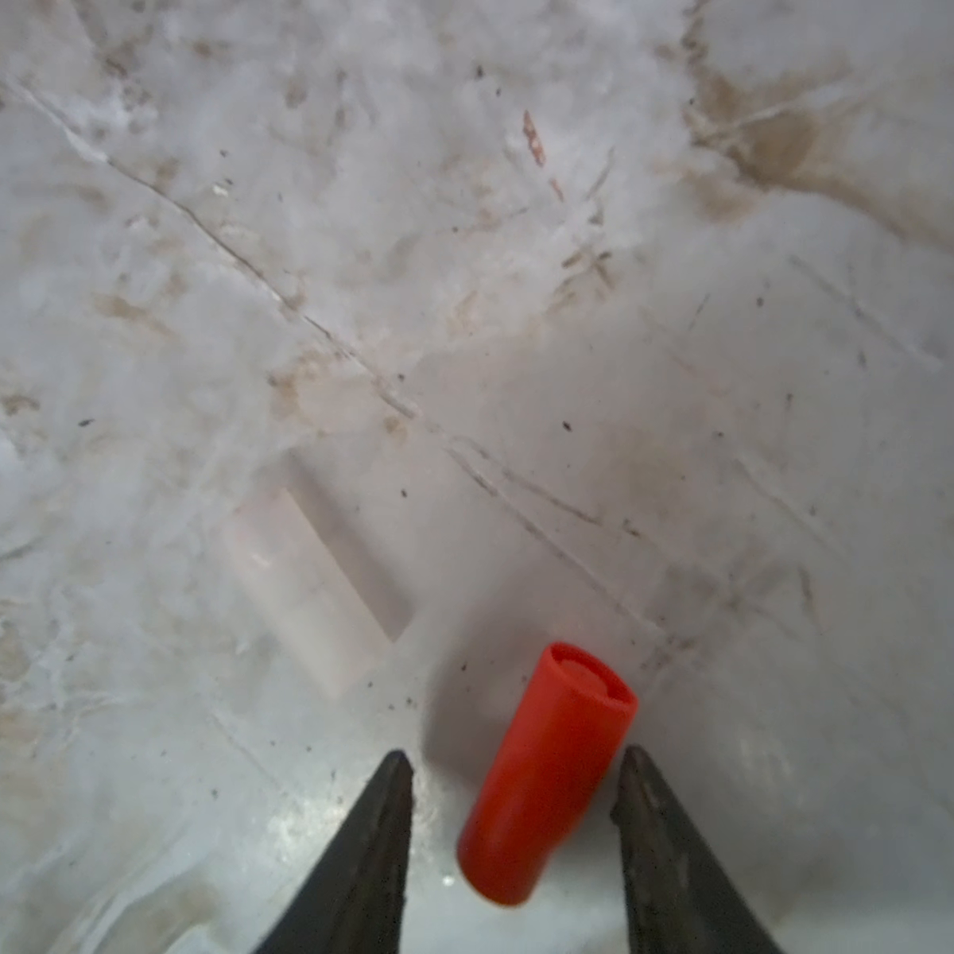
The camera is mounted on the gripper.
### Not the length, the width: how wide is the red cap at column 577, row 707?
about 0.7 inches

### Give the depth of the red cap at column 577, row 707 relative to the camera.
about 3.4 inches

